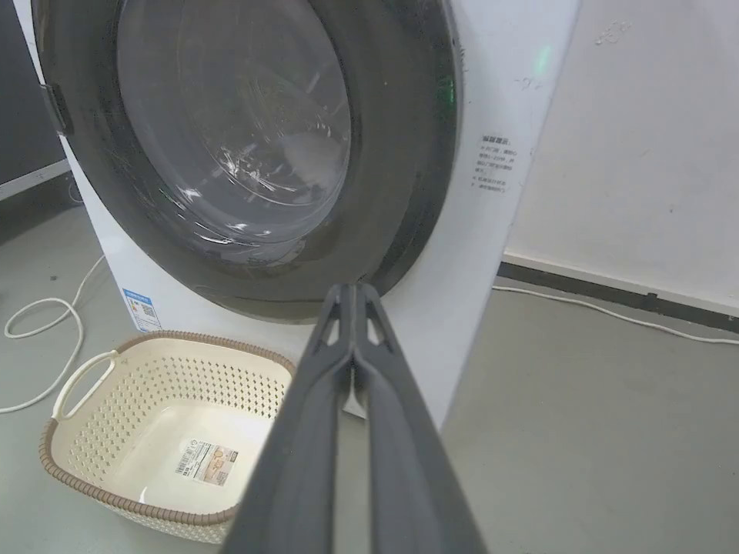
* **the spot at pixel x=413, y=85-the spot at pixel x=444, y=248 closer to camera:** The spot at pixel x=413, y=85.
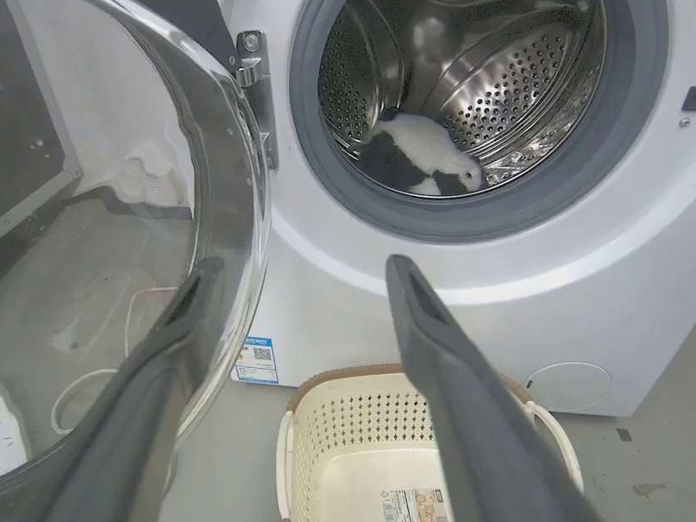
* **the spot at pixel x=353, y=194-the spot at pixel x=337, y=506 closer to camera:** The spot at pixel x=353, y=194.
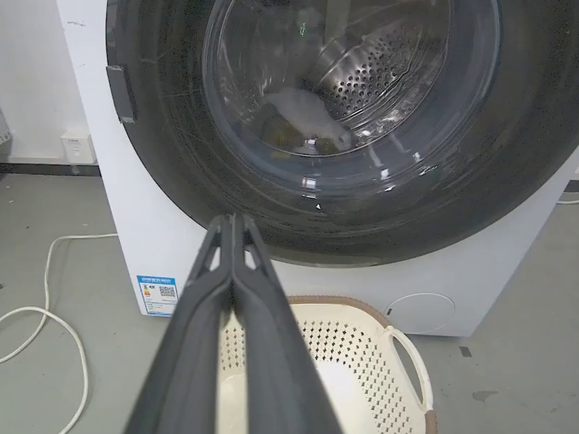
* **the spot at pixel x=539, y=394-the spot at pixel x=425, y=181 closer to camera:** The spot at pixel x=425, y=181.
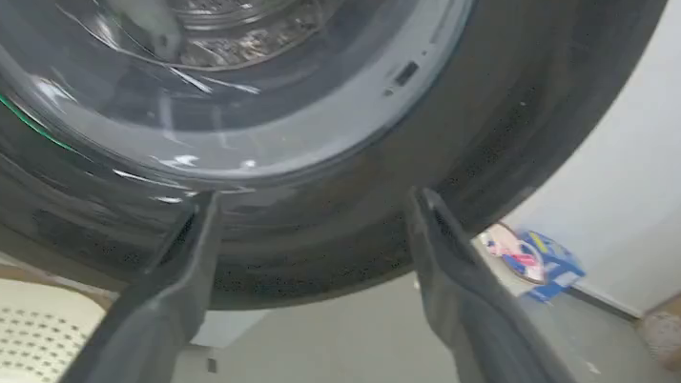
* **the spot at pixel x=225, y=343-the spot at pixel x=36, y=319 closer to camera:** The spot at pixel x=36, y=319.
